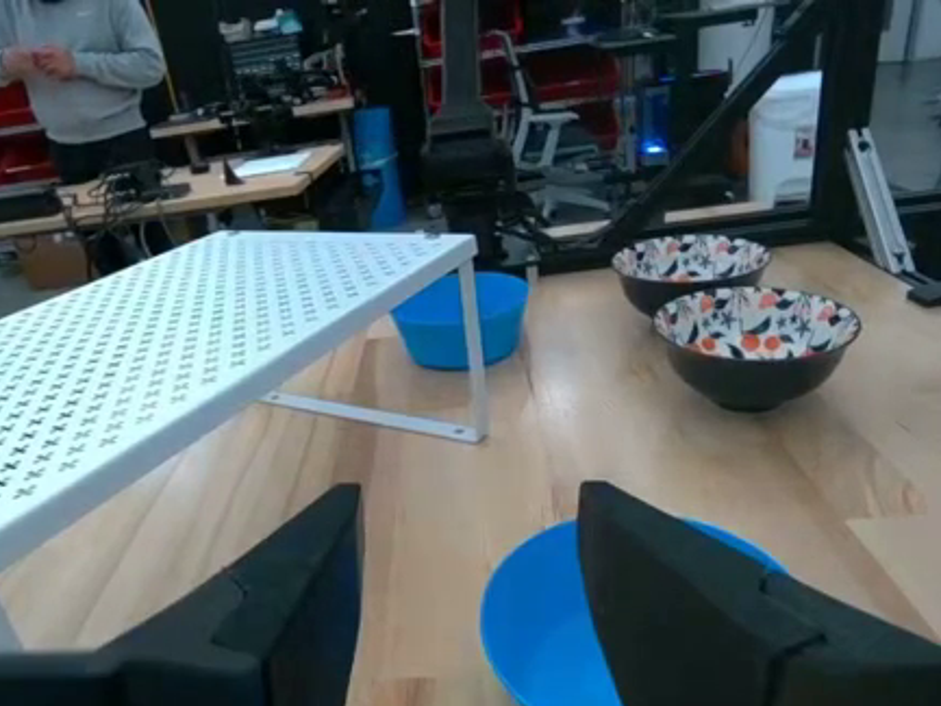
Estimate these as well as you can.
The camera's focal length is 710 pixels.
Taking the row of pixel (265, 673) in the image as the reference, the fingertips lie above it.
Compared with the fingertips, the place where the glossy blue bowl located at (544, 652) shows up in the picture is lower.
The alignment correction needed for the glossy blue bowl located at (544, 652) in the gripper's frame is 4.5 cm to the right and 14.6 cm down.
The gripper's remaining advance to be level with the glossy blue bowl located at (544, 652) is 14.5 cm.
